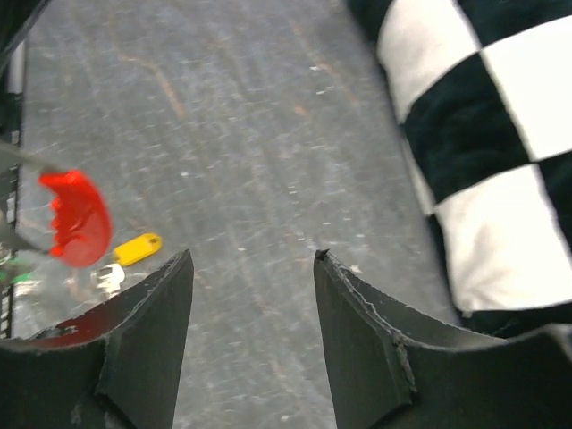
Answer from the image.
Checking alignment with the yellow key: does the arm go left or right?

left

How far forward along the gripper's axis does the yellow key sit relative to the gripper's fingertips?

5.3 inches

